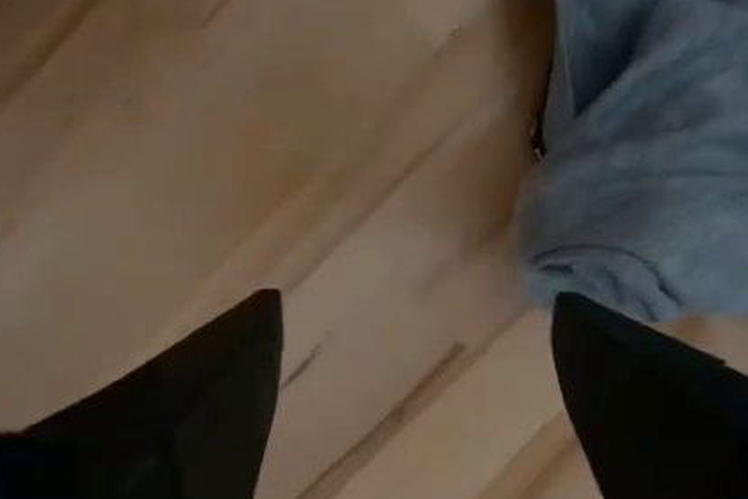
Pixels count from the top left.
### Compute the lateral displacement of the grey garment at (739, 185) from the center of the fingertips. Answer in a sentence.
The lateral offset of the grey garment at (739, 185) from the gripper fingertips is 12.3 cm right.

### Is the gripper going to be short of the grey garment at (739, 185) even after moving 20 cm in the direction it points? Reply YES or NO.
NO.

